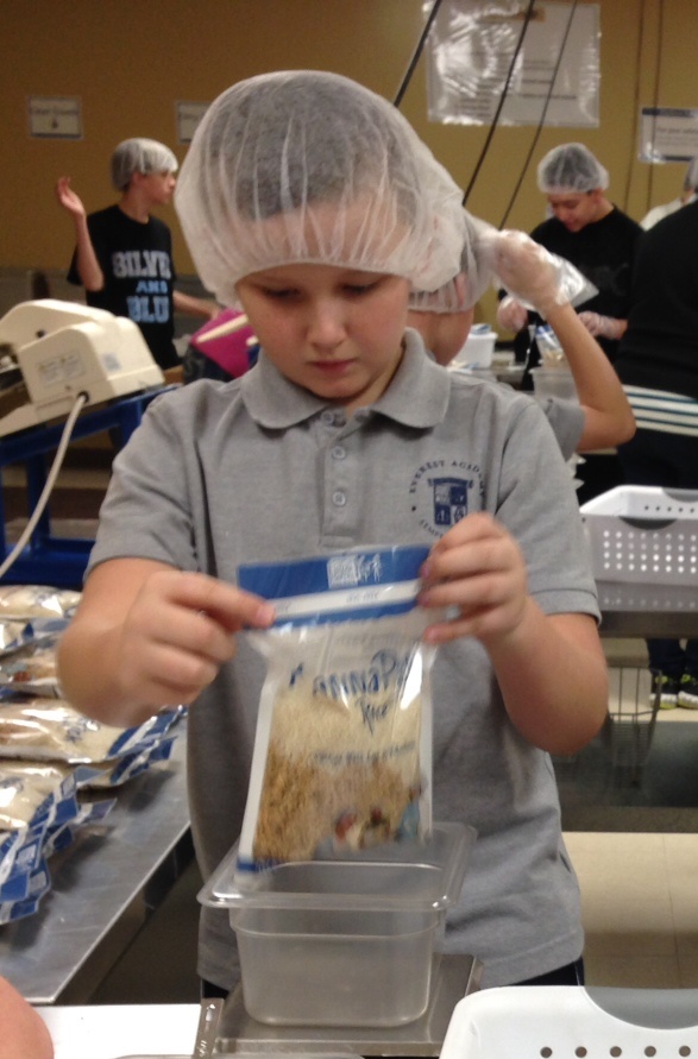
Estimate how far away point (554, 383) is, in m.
2.572
